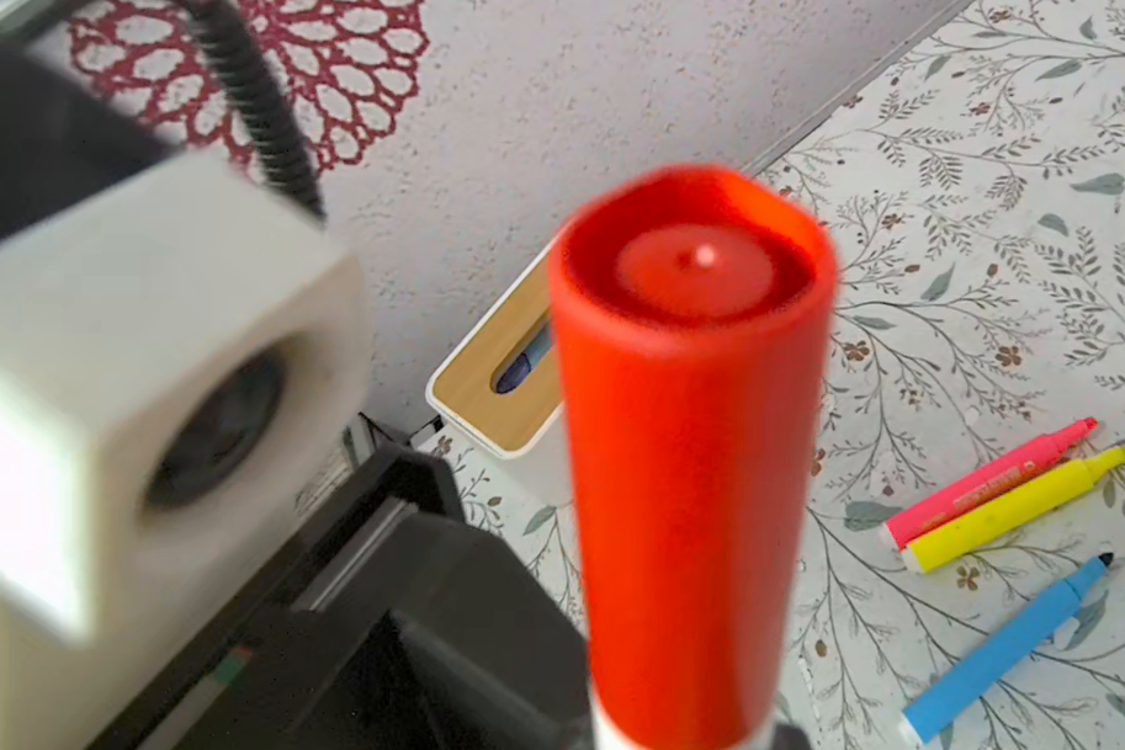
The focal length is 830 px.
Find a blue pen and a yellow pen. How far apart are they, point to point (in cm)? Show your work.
Blue pen: pixel (1001, 654), depth ≈ 37.0 cm
Yellow pen: pixel (1057, 485), depth ≈ 40.5 cm
Offset in the image plane ≈ 7.6 cm
Depth offset = 40.5 - 37.0 = 3.5 cm
Distance = √(offset in the image plane² + depth offset²) = √(7.6² + 3.5²) = 8.4 cm
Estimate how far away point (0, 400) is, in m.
0.060
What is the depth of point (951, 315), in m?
0.507
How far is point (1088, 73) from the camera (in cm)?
58.8
